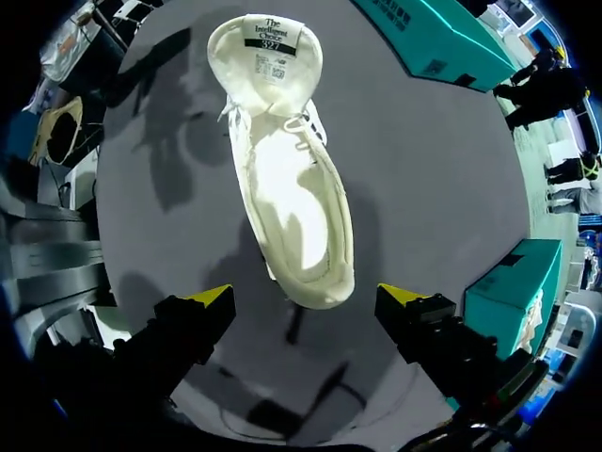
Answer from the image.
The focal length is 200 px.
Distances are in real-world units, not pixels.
Measured point to point, the point at <140, 150> and the point at <200, 141> are 4.7 inches apart.
The z-distance from the camera to the point at <411, 64> is 9.5 inches.
In this image, the depth of the point at <200, 141> is roughly 9.1 inches.
The z-distance from the camera to the point at <182, 233> is 8.9 inches.
Taking depth into account, the point at <254, 238> and the point at <213, 104> are 8.0 inches apart.
The camera sees the point at <254, 238> at a depth of 9.2 inches.
From where the picture was taken, the point at <140, 150> is about 8.8 inches away.
The point at <196, 240> is at a depth of 8.9 inches.
